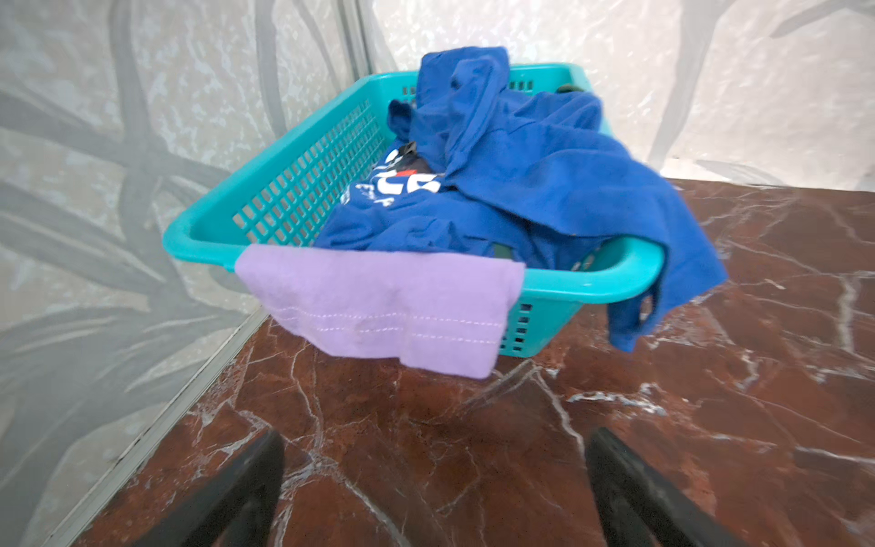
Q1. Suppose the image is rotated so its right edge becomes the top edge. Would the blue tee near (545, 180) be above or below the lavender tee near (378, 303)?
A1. above

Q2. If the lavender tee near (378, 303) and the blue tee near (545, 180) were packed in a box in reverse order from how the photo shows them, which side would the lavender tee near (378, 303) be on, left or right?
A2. right

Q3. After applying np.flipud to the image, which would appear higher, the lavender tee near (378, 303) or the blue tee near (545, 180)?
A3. the lavender tee

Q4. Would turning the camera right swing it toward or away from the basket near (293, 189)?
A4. away from

